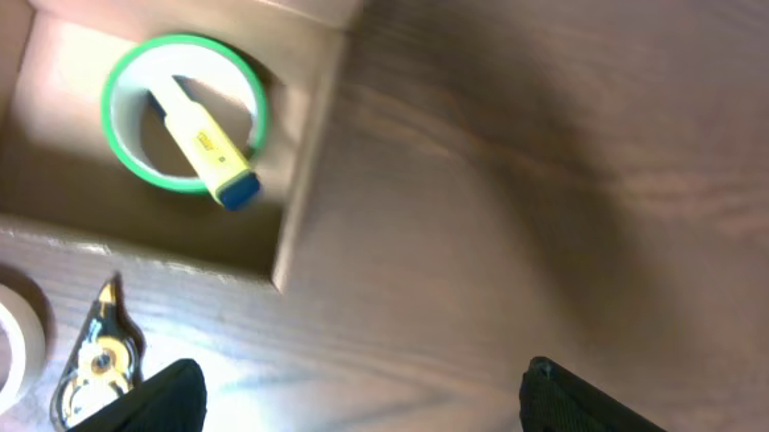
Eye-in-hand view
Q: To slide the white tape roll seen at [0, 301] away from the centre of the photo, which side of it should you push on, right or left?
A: right
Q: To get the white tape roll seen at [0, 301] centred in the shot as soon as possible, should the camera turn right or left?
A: left
